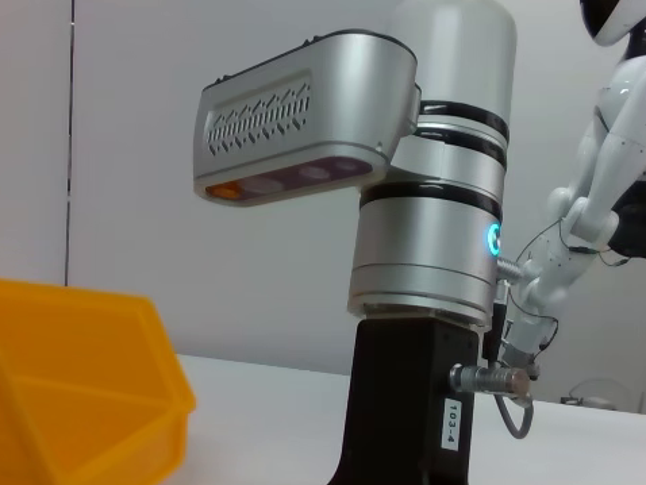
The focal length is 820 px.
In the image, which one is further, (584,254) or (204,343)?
(584,254)

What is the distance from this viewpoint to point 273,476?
539 millimetres

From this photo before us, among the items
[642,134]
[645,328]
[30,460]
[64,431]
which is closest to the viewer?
[30,460]

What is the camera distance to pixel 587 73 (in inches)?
85.70

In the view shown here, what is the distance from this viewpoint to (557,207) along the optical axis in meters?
1.941

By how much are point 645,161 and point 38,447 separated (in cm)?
163.5

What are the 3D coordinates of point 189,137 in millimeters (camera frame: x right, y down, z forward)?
(-131, -104, 805)

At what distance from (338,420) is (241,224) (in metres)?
0.242

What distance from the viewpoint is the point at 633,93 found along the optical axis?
176.9 cm

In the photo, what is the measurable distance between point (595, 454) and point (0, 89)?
0.558m

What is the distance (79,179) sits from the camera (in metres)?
0.822

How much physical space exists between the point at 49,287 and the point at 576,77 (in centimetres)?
192.3

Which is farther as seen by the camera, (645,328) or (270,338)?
(645,328)

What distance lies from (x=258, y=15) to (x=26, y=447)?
20.57 inches

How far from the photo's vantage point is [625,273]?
2.243 m

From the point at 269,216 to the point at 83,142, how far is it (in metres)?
0.205

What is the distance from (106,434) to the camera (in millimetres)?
486

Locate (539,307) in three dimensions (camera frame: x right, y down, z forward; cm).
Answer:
(49.1, 14.7, 191.1)

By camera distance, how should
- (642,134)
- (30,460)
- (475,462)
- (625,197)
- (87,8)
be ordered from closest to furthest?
(30,460) < (475,462) < (87,8) < (642,134) < (625,197)

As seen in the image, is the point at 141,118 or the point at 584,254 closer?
the point at 141,118

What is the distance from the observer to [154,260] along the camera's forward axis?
0.821m

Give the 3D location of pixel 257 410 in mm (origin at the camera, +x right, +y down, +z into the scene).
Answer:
(-52, 134, 657)

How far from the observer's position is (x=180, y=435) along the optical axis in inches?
18.81
